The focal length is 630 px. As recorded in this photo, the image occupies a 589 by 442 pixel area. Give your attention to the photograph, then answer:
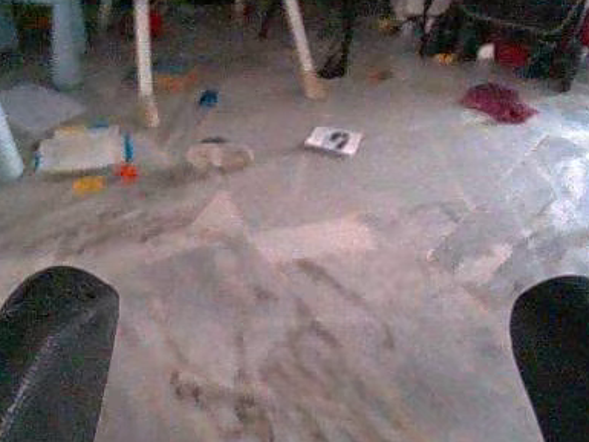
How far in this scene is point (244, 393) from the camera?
1.004m

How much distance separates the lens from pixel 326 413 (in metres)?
0.986

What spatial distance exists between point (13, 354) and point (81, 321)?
0.013 metres

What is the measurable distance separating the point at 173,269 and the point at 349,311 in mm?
354

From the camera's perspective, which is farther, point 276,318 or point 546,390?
point 276,318

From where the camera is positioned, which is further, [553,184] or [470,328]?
[553,184]

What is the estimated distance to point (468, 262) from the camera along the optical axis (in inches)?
52.51

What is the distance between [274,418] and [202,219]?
52.7cm

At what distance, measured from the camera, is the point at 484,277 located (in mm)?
1297

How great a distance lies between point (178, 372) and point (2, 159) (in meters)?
0.694

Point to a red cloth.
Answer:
(499, 103)

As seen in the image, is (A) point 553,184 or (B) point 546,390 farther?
(A) point 553,184

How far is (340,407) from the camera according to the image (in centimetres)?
99.9

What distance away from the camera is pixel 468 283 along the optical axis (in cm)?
127.3

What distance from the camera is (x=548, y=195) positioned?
1.577 m

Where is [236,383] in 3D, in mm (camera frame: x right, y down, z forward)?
(-97, 271, 1020)

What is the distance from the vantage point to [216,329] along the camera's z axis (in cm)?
111.1

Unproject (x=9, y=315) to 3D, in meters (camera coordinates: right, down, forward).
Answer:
(-0.037, 0.012, 0.080)

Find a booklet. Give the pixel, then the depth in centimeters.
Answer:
(332, 139), 167.7 centimeters
